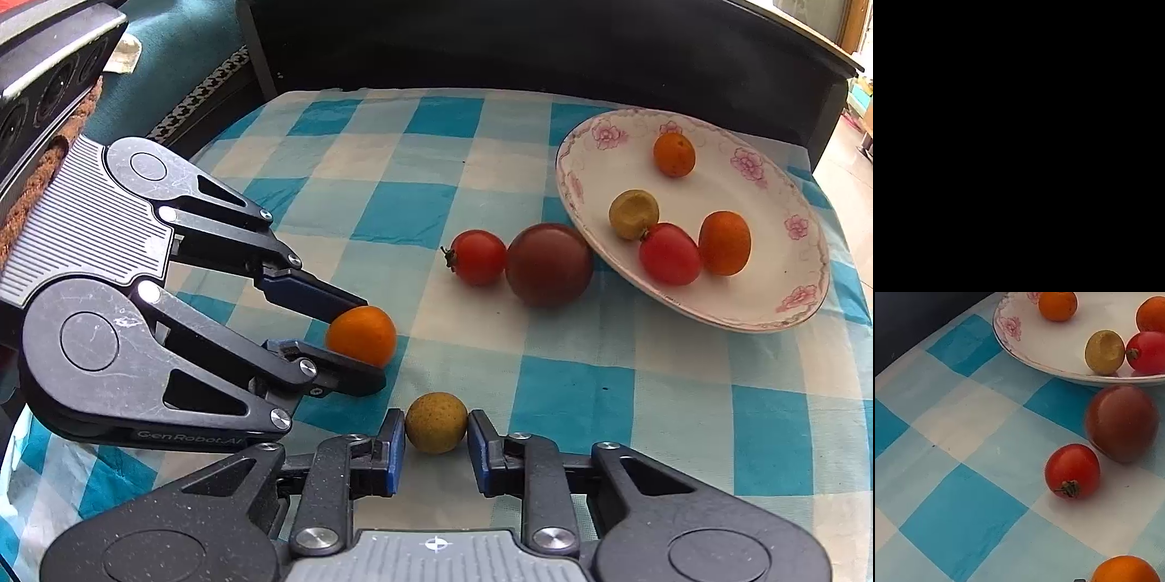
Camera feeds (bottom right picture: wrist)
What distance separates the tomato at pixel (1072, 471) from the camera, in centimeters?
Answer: approximately 18.5 cm
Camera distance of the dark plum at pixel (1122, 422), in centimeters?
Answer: approximately 18.7 cm
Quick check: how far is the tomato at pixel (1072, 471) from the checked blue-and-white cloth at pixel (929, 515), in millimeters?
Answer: approximately 86 mm
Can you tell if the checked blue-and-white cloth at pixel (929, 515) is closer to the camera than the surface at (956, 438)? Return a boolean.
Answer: true
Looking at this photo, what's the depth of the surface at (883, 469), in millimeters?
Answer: approximately 239 mm
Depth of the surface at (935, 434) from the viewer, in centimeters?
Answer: approximately 25.0 cm
